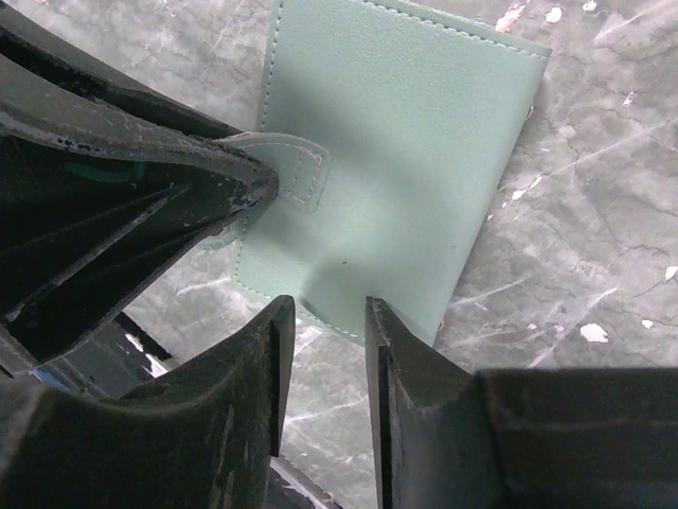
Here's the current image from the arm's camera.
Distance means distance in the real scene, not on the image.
Please give distance of the spot at x=163, y=288 from the spot at x=256, y=381. Roughly is fine.

Estimated: 12 cm.

Tell me how far it is between the spot at x=464, y=152 and the spot at x=313, y=66. Roughly is fine.

Roughly 5 cm.

Please compute the straight-line distance between the spot at x=232, y=257 and the spot at x=418, y=243. Roughly is fine.

My estimate is 8 cm.

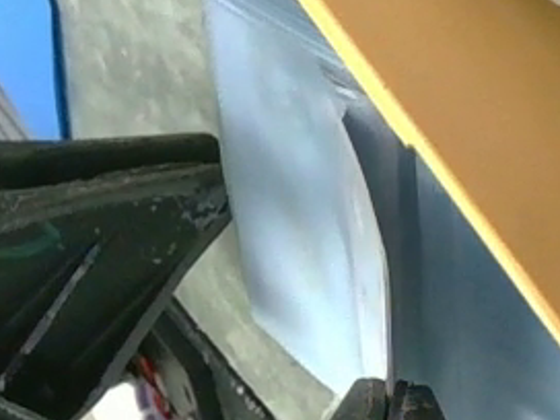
Please give distance of the spot at x=9, y=268 from the spot at x=243, y=77. Roughly is fine.

Estimated: 8 cm.

Tell me how far it is between the spot at x=373, y=392 and the spot at x=5, y=351. Roughly is fine.

Roughly 13 cm.

Please compute the straight-line distance between the spot at x=223, y=318 and the spot at x=188, y=7. Roughly is fine.

My estimate is 13 cm.

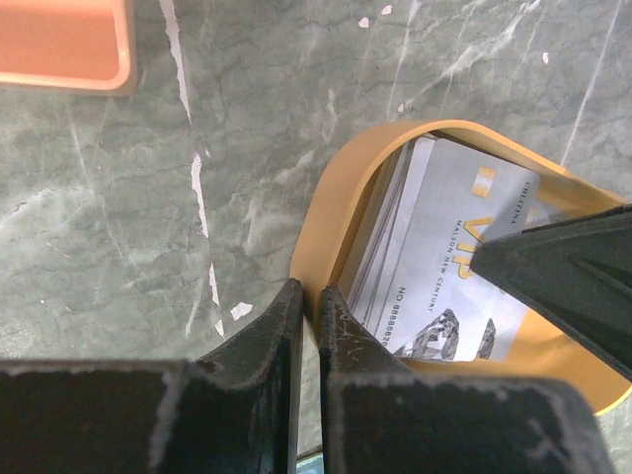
Please give distance of the spot at x=82, y=267 from the spot at x=107, y=100. Roughly is fine.

Estimated: 6 cm.

Tell me how far it is between the spot at x=562, y=129 and the spot at x=483, y=80. Roughly is fine.

Roughly 6 cm.

Please compute the straight-line distance between the spot at x=288, y=220 and the spot at x=577, y=125. Roughly is fine.

My estimate is 16 cm.

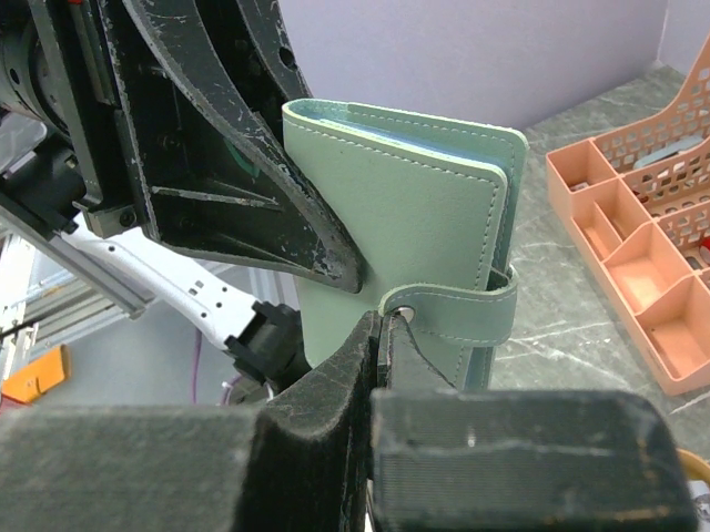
Please give distance of the spot at x=343, y=227 from the spot at x=403, y=226. Roughly is fine.

Estimated: 2 cm.

Tell me how far it is between the spot at x=109, y=180 and the spot at x=343, y=278. Roughly is fine.

Roughly 9 cm.

Please compute the straight-line distance between the spot at x=586, y=27 and the spot at x=233, y=181. Roughly is fine.

My estimate is 77 cm.

